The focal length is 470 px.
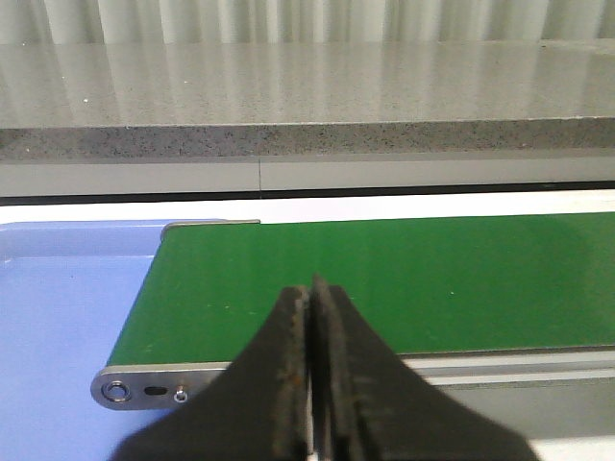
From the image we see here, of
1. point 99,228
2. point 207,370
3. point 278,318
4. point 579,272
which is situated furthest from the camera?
point 99,228

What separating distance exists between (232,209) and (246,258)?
226mm

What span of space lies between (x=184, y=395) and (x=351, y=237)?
0.169 m

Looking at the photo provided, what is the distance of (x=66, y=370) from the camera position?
339 millimetres

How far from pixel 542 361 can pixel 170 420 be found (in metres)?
0.251

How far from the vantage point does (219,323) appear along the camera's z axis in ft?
0.929

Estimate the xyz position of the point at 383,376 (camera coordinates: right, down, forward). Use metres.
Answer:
(0.012, 0.026, 0.073)

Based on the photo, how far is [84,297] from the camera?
0.410 meters

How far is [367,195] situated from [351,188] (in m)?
0.023

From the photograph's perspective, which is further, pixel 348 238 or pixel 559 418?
pixel 348 238

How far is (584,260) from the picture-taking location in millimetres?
334

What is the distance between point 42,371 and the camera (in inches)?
13.31

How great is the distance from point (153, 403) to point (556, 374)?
0.222 metres

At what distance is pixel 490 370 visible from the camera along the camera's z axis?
260 millimetres

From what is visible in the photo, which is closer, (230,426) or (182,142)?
(230,426)

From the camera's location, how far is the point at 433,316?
0.284m

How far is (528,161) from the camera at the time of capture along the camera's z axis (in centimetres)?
58.7

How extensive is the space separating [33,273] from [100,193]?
164mm

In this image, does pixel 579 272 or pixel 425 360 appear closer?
pixel 425 360

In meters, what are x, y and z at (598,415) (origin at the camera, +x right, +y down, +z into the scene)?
(0.179, 0.127, 0.292)

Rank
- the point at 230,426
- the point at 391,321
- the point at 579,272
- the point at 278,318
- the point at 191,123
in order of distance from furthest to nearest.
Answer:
the point at 191,123
the point at 579,272
the point at 391,321
the point at 278,318
the point at 230,426

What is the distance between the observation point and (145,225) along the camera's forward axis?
0.464m

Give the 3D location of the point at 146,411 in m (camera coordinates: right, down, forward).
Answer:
(-0.105, 0.131, 0.308)
